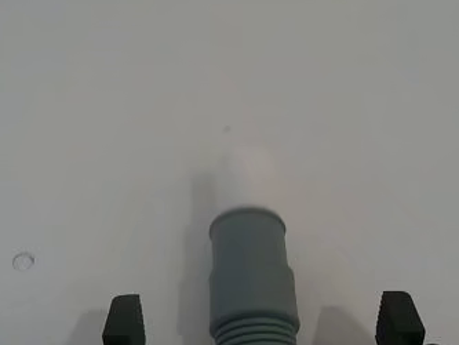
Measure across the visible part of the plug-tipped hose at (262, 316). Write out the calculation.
Physical size ≈ 2.6 cm
Edge pixels: (210, 323), (296, 312)
Apparent size = √((296 − 210)² + (323 − 312)²) = 87 px
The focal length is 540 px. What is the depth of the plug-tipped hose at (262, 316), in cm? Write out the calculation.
Depth = focal length × physical size / apparent size = 540 × 2.6 / 87 = 16.1 cm
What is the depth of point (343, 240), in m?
0.193
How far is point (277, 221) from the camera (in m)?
0.176
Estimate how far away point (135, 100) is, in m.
0.234
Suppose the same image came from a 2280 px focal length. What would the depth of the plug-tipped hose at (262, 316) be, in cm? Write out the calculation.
Depth = focal length × physical size / apparent size = 2280 × 2.6 / 87 = 68.1 cm
